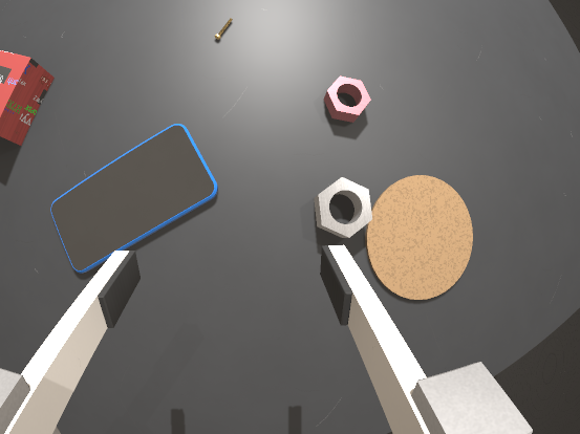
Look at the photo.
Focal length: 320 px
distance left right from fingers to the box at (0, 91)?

22.5 centimetres to the left.

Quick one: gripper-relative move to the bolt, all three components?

1.7 centimetres to the left, then 12.8 centimetres up, then 18.4 centimetres forward.

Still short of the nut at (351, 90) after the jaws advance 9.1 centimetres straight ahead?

Yes.

